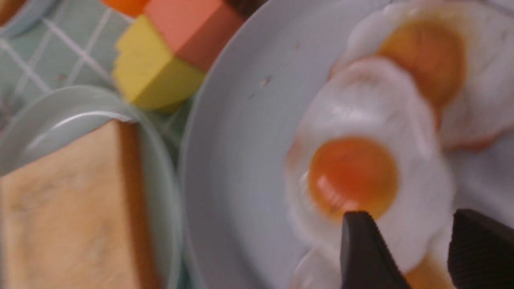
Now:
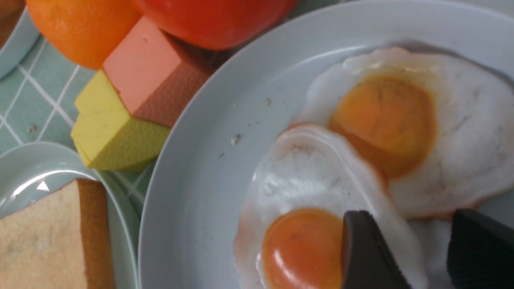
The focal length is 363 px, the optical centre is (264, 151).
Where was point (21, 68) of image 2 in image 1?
[45, 20]
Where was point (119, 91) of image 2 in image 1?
[160, 33]
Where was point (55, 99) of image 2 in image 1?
[83, 48]
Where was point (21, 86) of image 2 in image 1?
[46, 37]
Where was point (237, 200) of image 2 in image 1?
[269, 138]
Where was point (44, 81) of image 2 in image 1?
[71, 31]
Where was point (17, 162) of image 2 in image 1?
[47, 108]
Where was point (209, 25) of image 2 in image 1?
out of view
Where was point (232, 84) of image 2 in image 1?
[267, 28]
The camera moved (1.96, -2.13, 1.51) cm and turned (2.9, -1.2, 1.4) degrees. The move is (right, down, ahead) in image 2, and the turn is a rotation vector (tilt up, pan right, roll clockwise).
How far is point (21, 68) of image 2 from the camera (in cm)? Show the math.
Match in image 1: (45, 20)
Lens distortion: small
Corrected for the turn = (45, 20) rotated by (-2.9, 1.2, -1.4) degrees = (56, 47)
Disparity in x = 56 - 21 = 35 px
Pixels from centre = 56 - 264 = -208 px
Depth = (focal length · move right - pixels from centre · move ahead) / disparity = (363 · 1.96 - (-208) · 1.51) / 35 = (711.48 - (-314.08)) / 35 = 1025.56 / 35 = 29.3 cm
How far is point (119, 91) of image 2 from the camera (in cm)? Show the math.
Match in image 1: (160, 33)
Lens distortion: small
Corrected for the turn = (160, 33) rotated by (-2.9, 1.2, -1.4) degrees = (167, 56)
Disparity in x = 167 - 119 = 48 px
Pixels from centre = 167 - 264 = -97 px
Depth = (focal length · move right - pixels from centre · move ahead) / disparity = (363 · 1.96 - (-97) · 1.51) / 48 = (711.48 - (-146.47)) / 48 = 857.95 / 48 = 17.9 cm
